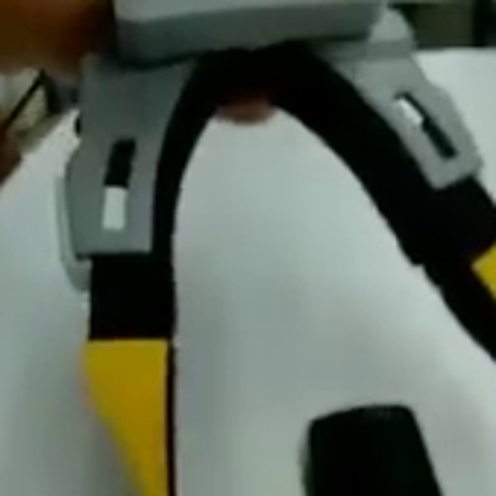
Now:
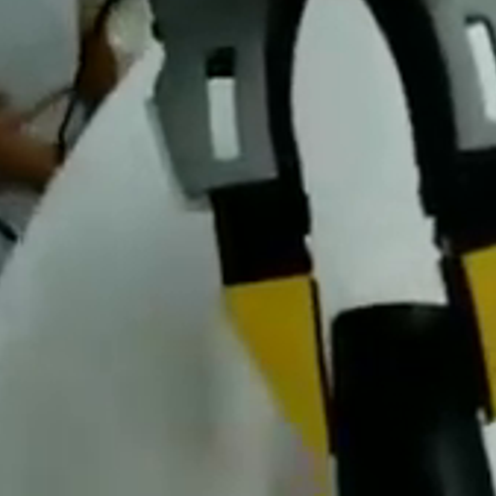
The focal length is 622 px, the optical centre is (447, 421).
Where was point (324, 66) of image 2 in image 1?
hidden
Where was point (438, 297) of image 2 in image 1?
[243, 333]
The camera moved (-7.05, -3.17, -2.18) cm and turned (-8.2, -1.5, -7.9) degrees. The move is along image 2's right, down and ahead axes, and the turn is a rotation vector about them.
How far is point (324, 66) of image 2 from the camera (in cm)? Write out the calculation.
Same point in image 1: hidden, so can't triangulate
Depth by eye ≈ 43.3 cm
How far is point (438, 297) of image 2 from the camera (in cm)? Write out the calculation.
Same point in image 1: (243, 333)
Lens distortion: too large to triangulate
Depth by eye ≈ 27.8 cm
